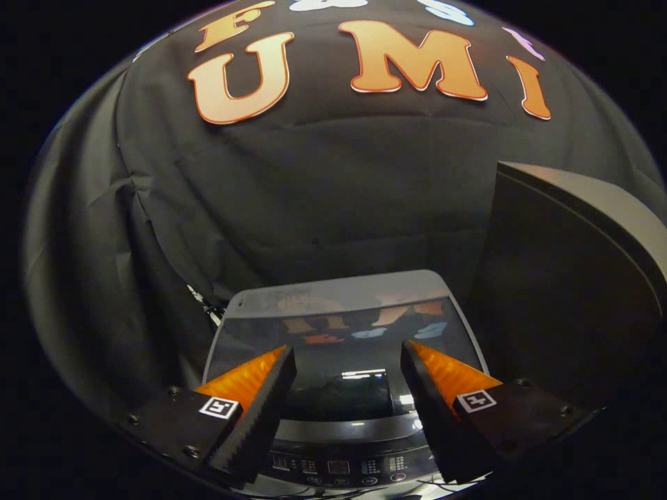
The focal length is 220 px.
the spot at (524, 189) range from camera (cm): 16
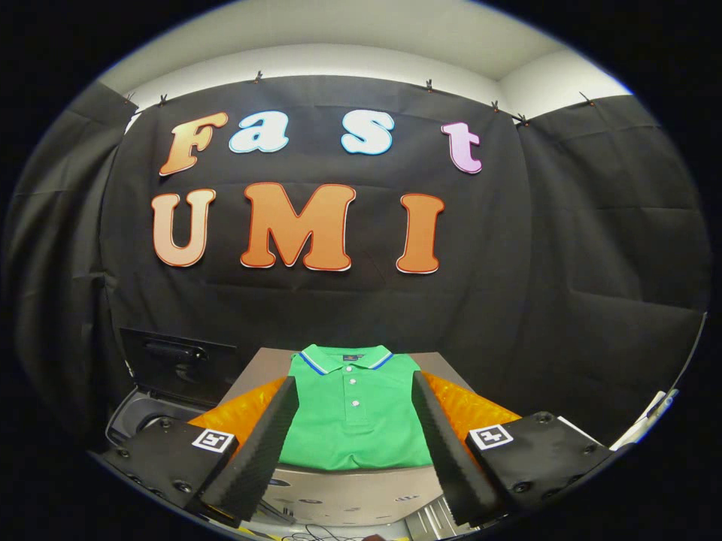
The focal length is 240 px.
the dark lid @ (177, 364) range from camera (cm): 43
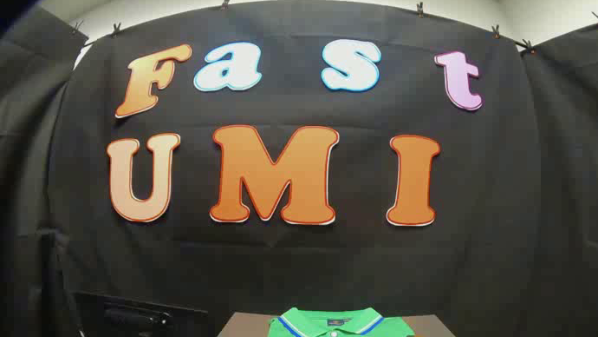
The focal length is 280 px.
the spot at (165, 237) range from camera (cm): 83
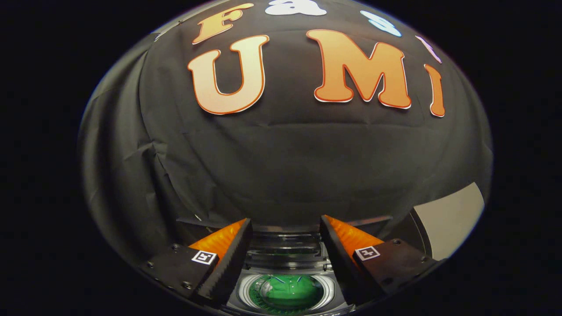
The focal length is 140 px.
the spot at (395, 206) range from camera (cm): 57
